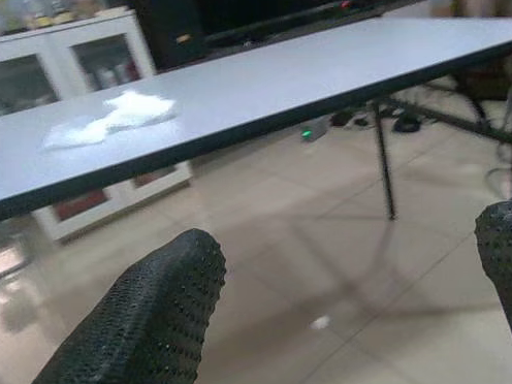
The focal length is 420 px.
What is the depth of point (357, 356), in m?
0.95
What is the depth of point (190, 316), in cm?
8.3
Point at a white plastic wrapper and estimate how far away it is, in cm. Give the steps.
Position in the image: (136, 109)
Edge pixels: (44, 139), (167, 99)
Span in pixels = √((167 − 44)² + (139 − 99)²) = 129 px
True span ≈ 18.3 cm
Distance from the camera = focal length × true span / span in pixels = 420 × 18.3 / 129 = 59.6 cm
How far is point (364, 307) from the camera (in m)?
1.07
